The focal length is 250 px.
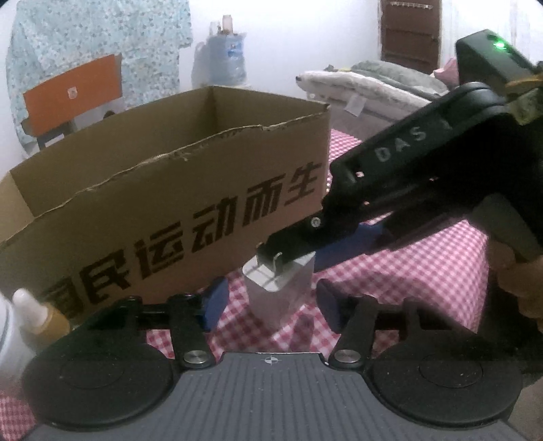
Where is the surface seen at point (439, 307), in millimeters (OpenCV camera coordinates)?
(125, 62, 155)

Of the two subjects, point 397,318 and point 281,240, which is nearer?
point 397,318

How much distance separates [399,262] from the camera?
19.5 cm

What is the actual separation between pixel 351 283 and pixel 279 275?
0.08 m

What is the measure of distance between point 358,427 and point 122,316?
8.6 centimetres

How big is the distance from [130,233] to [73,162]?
213 millimetres

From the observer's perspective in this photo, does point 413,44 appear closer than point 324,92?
No

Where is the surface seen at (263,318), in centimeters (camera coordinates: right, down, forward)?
(-0.7, 6.1, 15.9)

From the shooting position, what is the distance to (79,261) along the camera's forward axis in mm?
109

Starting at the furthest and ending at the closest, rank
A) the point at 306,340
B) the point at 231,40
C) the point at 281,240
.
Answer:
1. the point at 231,40
2. the point at 306,340
3. the point at 281,240

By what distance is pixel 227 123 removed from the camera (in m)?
0.31

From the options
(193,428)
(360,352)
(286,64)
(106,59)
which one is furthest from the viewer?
(286,64)

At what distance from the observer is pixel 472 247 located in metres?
0.20

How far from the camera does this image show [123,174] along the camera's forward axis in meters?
0.11

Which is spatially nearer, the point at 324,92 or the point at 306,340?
the point at 306,340

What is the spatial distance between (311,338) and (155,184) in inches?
5.14

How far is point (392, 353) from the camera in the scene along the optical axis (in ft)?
0.20

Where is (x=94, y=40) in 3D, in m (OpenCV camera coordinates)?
(-1.087, -1.114, 0.937)

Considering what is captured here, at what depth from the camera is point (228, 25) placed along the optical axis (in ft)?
4.19

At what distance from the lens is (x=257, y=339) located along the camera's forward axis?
0.15 meters

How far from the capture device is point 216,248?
0.17 metres

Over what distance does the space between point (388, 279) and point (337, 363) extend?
142 mm

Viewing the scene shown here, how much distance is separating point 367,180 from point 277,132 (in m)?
0.09
